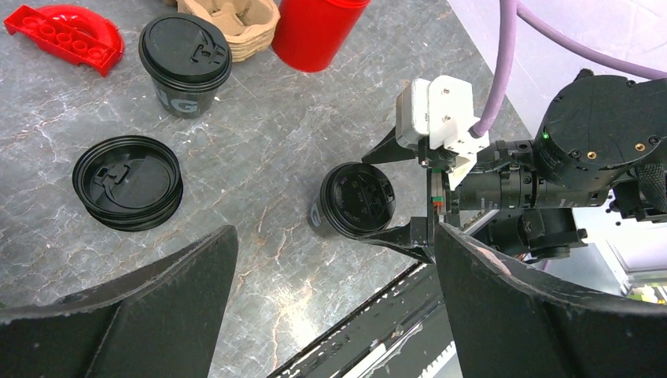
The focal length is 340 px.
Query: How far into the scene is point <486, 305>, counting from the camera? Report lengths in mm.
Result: 97 millimetres
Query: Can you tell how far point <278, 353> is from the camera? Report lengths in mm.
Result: 389 millimetres
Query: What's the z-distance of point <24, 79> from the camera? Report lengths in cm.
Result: 36.5 centimetres
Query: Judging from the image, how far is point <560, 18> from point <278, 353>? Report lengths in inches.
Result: 29.8 inches
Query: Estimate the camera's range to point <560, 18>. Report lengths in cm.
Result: 64.5 centimetres
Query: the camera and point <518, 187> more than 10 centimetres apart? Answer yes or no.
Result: yes
